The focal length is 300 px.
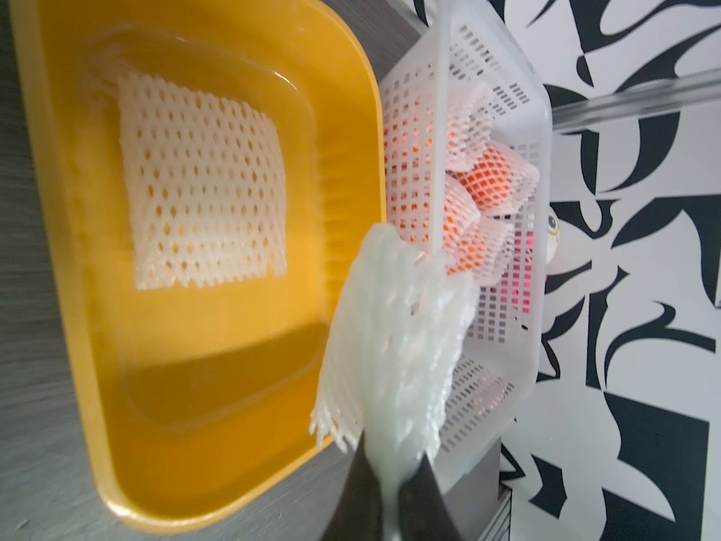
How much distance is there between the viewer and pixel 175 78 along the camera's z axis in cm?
17.4

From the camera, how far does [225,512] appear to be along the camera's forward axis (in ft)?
0.50

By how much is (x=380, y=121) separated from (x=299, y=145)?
0.07 metres

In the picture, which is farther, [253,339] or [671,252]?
[671,252]

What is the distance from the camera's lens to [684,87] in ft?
1.36

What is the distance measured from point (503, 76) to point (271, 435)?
0.35 m

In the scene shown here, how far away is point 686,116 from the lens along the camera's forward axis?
0.43 metres

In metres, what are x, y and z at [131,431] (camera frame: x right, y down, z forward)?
(-0.118, 0.078, 0.171)

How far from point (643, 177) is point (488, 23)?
1.465ft

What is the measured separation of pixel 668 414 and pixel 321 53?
0.68 metres

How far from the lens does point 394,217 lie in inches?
8.89

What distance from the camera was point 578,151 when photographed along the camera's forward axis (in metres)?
0.54

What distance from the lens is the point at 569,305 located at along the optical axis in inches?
21.85

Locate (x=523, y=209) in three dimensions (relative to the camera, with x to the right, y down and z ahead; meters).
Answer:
(0.209, -0.073, 0.369)

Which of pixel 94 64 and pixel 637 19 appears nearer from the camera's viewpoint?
pixel 94 64

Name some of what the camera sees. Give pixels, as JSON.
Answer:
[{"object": "white foam net", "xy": [400, 327]}]

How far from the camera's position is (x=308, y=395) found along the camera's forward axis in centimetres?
22.0

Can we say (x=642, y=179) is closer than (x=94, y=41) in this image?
No
